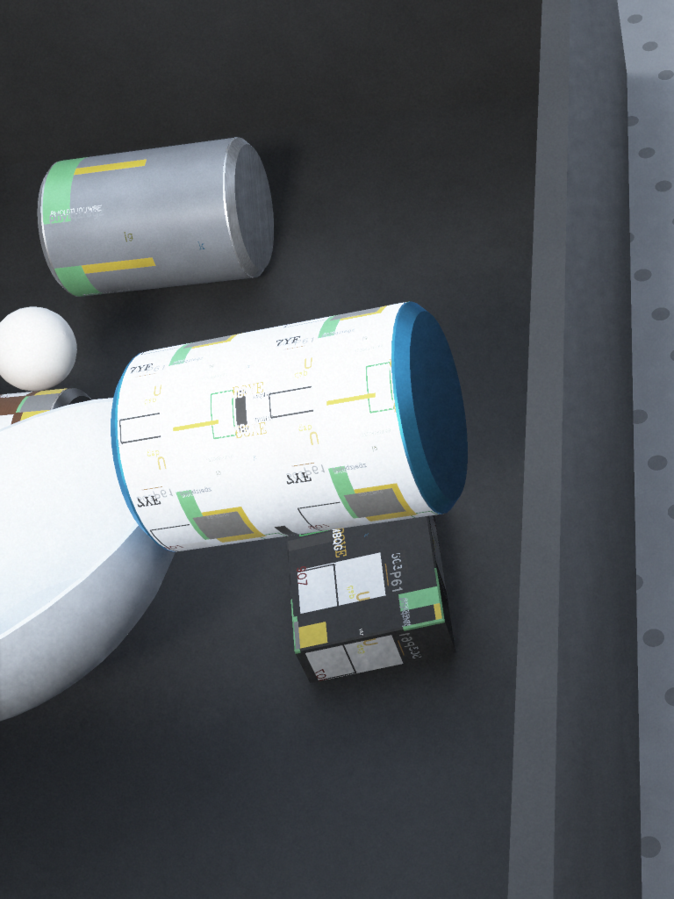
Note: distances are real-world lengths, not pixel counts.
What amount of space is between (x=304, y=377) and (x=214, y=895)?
0.23 metres

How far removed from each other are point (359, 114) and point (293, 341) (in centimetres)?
41.5

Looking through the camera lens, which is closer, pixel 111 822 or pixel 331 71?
pixel 111 822

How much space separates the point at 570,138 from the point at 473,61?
364mm

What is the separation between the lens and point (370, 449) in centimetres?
50.4

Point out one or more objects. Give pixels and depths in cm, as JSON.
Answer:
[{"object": "ball", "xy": [36, 348], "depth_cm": 71.2}]

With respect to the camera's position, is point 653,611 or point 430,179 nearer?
point 653,611

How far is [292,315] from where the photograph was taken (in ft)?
2.67

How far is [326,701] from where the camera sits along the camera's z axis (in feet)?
2.16

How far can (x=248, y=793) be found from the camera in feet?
2.09

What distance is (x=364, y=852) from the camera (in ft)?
2.00

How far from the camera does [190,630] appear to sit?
0.70m

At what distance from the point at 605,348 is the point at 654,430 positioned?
121 mm

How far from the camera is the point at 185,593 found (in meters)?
0.71

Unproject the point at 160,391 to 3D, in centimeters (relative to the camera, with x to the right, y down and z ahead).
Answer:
(-6.1, -2.0, 53.2)

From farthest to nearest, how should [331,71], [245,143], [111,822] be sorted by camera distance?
[331,71], [245,143], [111,822]

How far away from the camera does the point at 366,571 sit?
662 mm

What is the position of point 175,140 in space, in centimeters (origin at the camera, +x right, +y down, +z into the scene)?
(-9.7, -18.7, 93.6)
